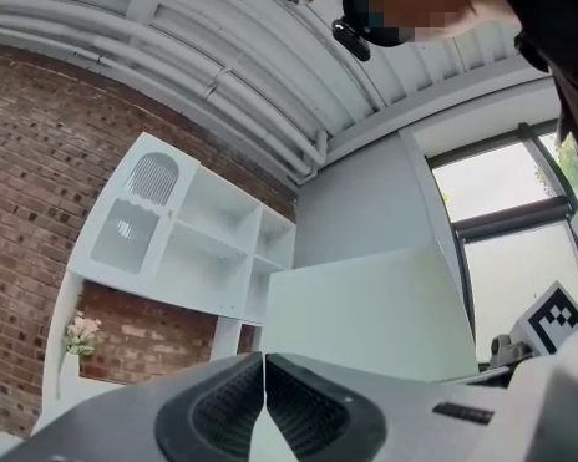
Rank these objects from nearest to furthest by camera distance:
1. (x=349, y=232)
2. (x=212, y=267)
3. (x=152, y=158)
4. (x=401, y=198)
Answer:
(x=152, y=158) → (x=212, y=267) → (x=401, y=198) → (x=349, y=232)

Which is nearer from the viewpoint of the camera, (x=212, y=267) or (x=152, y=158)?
(x=152, y=158)

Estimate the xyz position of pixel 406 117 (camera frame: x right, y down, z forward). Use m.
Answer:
(0.933, -0.917, 1.320)

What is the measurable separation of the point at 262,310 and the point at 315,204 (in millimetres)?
1075

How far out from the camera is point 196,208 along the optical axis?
1002mm

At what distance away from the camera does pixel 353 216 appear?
4.658 ft

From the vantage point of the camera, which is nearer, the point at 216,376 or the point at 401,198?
the point at 216,376

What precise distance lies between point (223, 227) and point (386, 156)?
1349mm

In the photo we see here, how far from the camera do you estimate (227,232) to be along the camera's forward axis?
1114 millimetres

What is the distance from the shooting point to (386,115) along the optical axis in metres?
1.415

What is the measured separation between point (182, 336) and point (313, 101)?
1.964 meters

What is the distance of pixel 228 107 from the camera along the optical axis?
1.164m

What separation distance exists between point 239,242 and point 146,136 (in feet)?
2.333

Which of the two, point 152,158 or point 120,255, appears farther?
point 152,158

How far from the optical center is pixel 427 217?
3.346 ft

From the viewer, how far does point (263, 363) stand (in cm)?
9.2

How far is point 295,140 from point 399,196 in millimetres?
819

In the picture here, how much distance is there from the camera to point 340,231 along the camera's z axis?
1.440 metres

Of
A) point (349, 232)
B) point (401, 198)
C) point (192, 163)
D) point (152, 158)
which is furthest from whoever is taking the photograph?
point (349, 232)

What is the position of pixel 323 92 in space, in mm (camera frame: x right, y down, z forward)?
(302, -1154, 1439)

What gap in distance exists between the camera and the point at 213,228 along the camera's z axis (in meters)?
1.051

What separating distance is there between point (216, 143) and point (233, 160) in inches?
7.37

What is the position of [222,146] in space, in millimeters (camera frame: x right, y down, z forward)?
(-514, -694, 1421)
